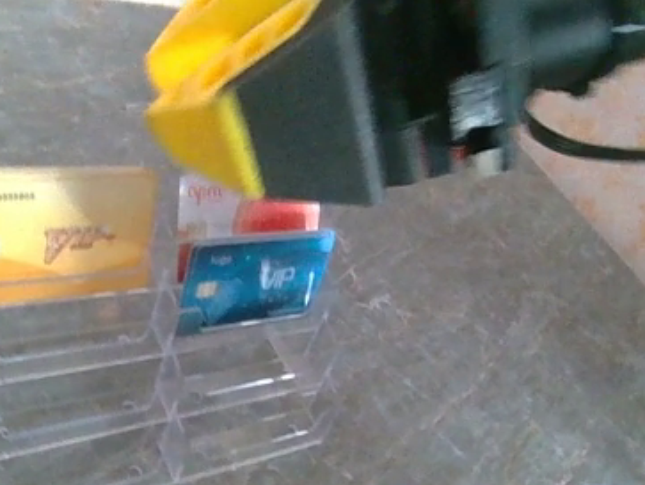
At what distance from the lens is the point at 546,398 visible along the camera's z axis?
0.53 m

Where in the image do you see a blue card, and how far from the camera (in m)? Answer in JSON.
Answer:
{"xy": [253, 279], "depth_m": 0.359}

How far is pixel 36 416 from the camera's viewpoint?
0.33 m

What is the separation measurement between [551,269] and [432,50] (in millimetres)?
525

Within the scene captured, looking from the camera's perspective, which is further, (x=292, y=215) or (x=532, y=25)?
(x=292, y=215)

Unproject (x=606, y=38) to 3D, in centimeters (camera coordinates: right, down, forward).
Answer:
(7.8, -5.6, 20.2)

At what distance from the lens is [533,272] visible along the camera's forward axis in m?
0.65

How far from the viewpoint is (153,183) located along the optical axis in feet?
1.05

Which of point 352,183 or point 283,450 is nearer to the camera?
point 352,183

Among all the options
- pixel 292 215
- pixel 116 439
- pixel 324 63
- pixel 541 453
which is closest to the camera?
pixel 324 63

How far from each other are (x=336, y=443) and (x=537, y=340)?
9.40 inches

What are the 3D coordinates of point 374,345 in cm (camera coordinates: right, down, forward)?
(3.5, 7.1, 48.3)

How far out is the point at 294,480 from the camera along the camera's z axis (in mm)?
379

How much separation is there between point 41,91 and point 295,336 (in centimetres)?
26.5

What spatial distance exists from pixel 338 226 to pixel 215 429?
22.6 cm

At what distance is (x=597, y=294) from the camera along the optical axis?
2.213 feet

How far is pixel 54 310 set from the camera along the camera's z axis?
37.6cm

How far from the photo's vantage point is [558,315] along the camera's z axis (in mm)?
619
